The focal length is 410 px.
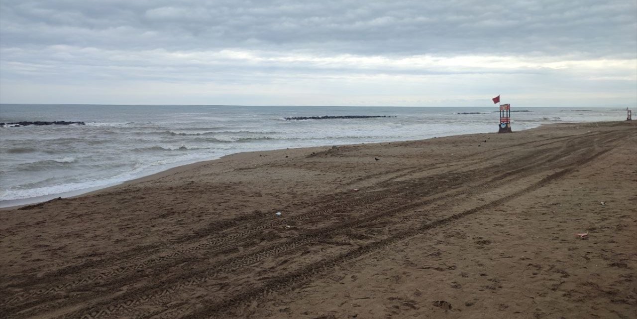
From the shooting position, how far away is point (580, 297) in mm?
3562

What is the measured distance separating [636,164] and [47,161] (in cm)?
1858

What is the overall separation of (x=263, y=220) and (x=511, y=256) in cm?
350

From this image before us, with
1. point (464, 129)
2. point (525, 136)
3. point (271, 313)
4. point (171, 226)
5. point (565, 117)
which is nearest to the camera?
point (271, 313)

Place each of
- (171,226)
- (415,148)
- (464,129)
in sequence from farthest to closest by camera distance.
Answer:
(464,129) > (415,148) > (171,226)

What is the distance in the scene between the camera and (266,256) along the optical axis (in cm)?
480

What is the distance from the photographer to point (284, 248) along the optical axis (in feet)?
16.6

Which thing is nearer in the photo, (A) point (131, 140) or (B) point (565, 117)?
(A) point (131, 140)

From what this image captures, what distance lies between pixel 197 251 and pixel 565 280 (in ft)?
13.2

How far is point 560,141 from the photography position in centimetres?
1728

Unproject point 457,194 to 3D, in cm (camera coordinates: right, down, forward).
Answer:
(263, 66, 772)

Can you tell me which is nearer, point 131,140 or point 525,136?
point 525,136

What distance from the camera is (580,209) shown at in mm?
6355

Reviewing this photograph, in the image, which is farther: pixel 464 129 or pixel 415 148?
pixel 464 129

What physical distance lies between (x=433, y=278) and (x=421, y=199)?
138 inches

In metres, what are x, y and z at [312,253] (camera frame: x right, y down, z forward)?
(-0.07, 1.12, 4.85)

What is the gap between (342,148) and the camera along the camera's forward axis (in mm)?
17062

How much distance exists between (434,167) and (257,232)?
6907mm

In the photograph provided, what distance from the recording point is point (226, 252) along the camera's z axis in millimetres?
5004

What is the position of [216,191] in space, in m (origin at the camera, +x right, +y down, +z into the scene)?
(-2.17, 0.67, 8.69)

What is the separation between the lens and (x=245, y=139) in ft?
88.5

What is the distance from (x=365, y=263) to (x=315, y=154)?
35.8 feet

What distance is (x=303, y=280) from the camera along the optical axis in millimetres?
4109
